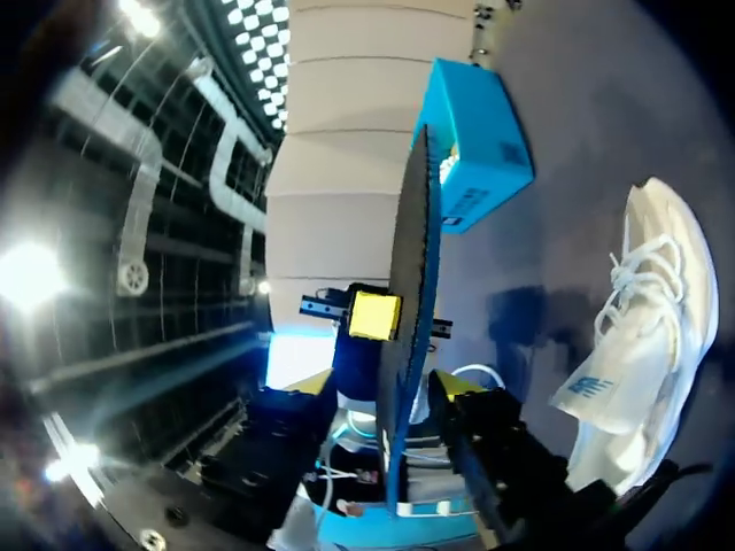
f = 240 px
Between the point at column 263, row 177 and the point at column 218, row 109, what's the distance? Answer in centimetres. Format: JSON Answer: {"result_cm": 258.3}
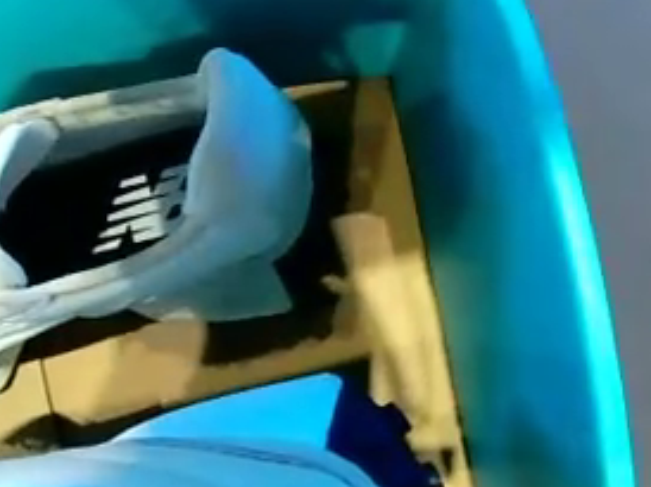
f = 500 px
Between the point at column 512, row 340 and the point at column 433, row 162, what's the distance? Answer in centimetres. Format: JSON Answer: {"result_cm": 8.8}
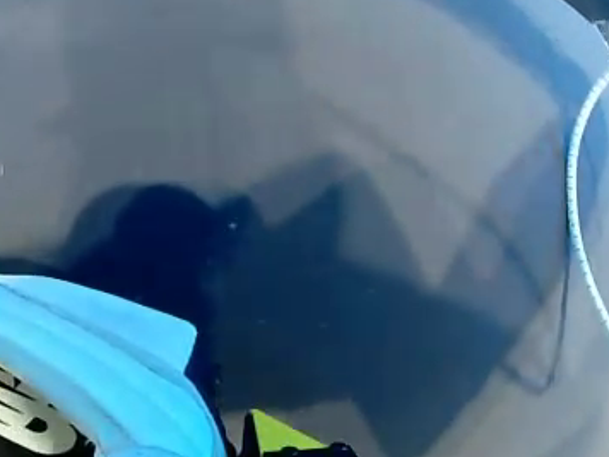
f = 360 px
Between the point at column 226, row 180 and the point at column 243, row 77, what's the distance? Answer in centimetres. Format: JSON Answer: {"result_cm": 5.6}
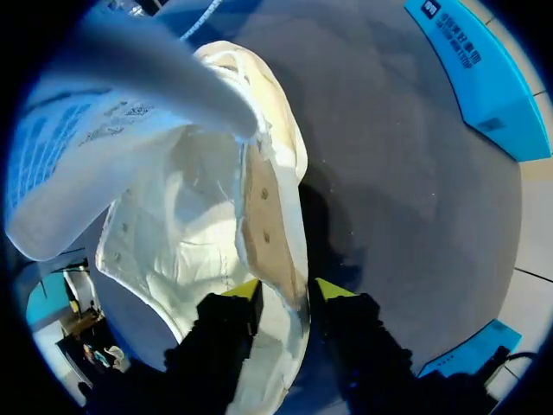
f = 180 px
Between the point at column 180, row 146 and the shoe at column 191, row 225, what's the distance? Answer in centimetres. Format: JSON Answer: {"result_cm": 7.8}
